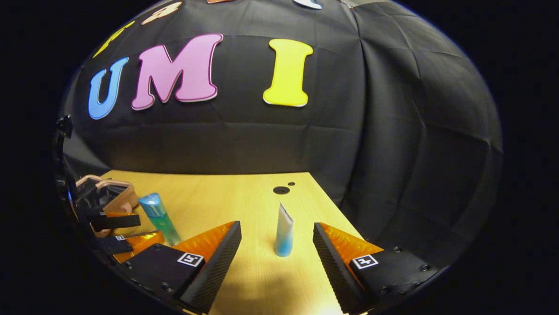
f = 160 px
In the real scene, pixel (247, 262) and the bottle at (159, 216) are separated by 18.2 cm, point to point.
The camera's distance to the bottle at (159, 216) comes out to 16.6 cm.
The distance from the camera to pixel (160, 207) is 16.8 cm.
When pixel (246, 263) and pixel (238, 188) are compared by camera distance, the farther is pixel (238, 188).
The Euclidean distance from pixel (269, 180) to pixel (160, 207) measures 42.1 cm.
The actual distance between pixel (238, 188) and pixel (325, 244) is close to 43.4 cm.
Pixel (269, 180) and pixel (325, 244) differ in depth, and the closer of them is pixel (325, 244).
Judging by eye, pixel (247, 262) is 21.3 cm from the camera.
